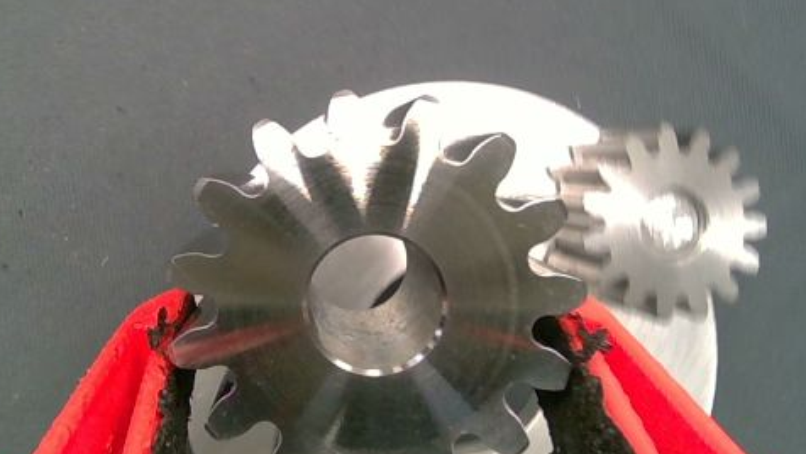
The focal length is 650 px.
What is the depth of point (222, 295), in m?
0.075
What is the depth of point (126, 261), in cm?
16.2
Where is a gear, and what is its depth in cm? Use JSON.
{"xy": [390, 370], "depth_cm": 7.5}
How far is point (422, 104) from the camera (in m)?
0.073
